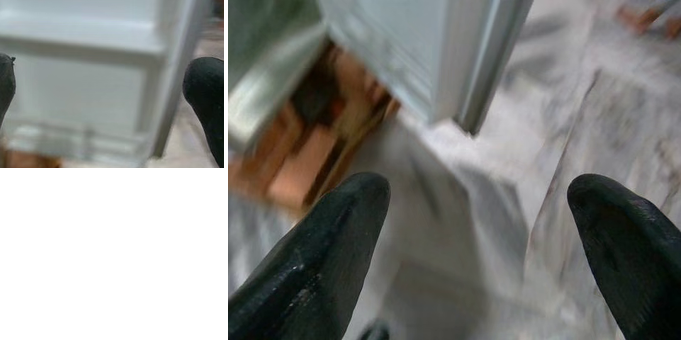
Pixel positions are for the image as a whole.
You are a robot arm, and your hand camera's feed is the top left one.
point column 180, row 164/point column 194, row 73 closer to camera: point column 194, row 73
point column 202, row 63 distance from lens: 9.8 cm
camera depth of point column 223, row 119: 8.6 cm
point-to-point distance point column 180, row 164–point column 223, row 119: 99.0 cm
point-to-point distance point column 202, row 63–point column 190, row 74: 0.7 cm
